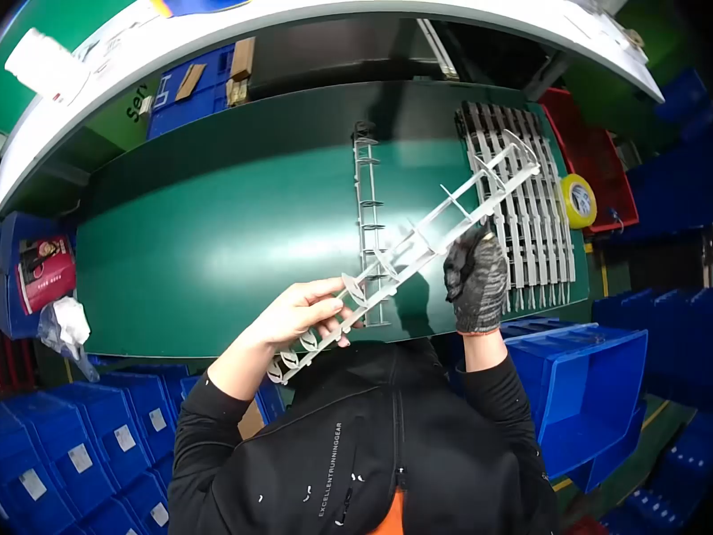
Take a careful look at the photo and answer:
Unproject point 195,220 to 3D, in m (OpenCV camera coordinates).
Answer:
(-0.377, -0.113, 0.554)

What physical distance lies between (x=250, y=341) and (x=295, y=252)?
0.264 m

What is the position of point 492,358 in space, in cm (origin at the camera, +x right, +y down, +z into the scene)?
(17.5, 11.5, 30.5)

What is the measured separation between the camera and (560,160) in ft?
1.697

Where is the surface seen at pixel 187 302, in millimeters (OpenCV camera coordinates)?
(-378, 77, 523)

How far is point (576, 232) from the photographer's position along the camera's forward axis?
0.511 metres

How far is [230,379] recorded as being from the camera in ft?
0.998

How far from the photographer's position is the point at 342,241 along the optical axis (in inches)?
21.11

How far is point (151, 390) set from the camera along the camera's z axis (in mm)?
953

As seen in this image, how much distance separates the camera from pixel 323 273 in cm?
52.6

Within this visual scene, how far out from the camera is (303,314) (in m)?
0.302

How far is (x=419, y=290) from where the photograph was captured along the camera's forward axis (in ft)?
1.743

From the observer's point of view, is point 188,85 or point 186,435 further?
point 188,85

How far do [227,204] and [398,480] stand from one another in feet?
2.005

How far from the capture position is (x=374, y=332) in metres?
0.514

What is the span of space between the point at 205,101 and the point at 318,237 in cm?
59.7

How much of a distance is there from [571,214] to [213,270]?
835 mm

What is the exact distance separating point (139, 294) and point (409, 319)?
635 millimetres

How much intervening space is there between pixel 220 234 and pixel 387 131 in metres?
0.437
